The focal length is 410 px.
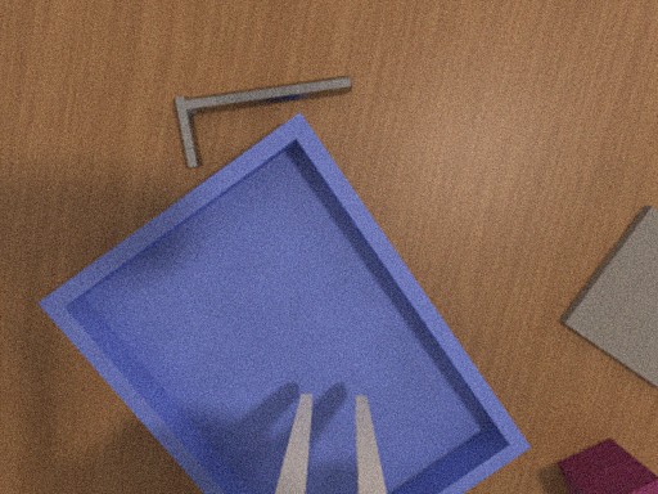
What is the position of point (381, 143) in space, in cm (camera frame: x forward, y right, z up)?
(13.5, 1.7, 3.4)

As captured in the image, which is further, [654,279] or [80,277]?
[654,279]

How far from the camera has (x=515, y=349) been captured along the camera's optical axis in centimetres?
14.8

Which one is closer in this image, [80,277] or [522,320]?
[80,277]

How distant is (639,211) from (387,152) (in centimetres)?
9.1

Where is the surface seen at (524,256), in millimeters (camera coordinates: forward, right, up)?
(144, 68, -3)

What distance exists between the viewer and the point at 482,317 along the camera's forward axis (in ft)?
0.48

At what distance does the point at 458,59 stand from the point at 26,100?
0.443ft

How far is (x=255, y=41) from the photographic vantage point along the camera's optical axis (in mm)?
128

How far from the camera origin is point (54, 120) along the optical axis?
0.418 ft

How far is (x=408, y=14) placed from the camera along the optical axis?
5.10 inches

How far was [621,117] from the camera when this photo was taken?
0.455 feet

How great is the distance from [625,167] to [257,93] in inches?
4.94

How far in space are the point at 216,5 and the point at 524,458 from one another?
7.45 inches

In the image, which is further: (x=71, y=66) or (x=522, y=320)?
(x=522, y=320)

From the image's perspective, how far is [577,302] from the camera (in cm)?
14.5

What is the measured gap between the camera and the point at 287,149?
130mm
